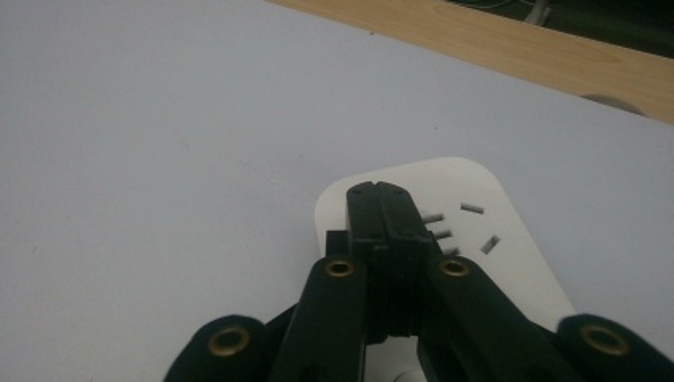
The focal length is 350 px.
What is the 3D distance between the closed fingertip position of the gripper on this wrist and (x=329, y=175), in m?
0.05

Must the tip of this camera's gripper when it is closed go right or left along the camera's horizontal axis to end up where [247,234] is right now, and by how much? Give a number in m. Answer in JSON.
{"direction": "left", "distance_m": 0.047}

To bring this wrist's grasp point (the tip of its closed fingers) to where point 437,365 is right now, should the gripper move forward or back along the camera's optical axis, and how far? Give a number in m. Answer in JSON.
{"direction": "back", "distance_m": 0.040}

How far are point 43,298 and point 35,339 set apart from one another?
1.6 cm

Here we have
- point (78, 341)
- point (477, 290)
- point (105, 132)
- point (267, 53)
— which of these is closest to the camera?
point (477, 290)

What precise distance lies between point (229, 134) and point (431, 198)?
113 millimetres

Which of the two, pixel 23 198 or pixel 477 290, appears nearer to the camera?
pixel 477 290

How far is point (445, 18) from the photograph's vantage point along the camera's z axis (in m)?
0.27

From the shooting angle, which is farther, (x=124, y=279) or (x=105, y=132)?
(x=105, y=132)

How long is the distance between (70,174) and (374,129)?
153 millimetres

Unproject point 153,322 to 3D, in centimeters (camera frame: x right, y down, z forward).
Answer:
(-6.8, 4.8, 12.7)

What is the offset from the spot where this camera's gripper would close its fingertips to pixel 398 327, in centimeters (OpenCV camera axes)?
(0.5, 2.2, -3.6)

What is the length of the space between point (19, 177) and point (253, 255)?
0.425 feet

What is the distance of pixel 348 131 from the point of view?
17.8cm

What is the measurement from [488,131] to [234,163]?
12.8 cm

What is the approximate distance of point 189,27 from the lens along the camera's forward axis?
0.784ft

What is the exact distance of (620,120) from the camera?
175mm

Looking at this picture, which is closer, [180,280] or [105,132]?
[180,280]

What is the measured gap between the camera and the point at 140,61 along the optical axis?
219 millimetres

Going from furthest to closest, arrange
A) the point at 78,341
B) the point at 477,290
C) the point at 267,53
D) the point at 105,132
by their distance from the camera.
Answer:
the point at 267,53 → the point at 105,132 → the point at 78,341 → the point at 477,290

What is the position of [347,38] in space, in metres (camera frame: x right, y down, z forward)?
(0.008, -0.099, 0.223)

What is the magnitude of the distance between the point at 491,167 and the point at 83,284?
0.598 ft

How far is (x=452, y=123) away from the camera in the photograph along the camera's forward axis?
0.18 m

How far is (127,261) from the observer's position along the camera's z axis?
0.465 ft

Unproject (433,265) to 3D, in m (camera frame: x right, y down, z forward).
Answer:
(0.019, 0.014, 0.067)

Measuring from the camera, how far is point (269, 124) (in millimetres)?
183

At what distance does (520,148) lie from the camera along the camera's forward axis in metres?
0.17
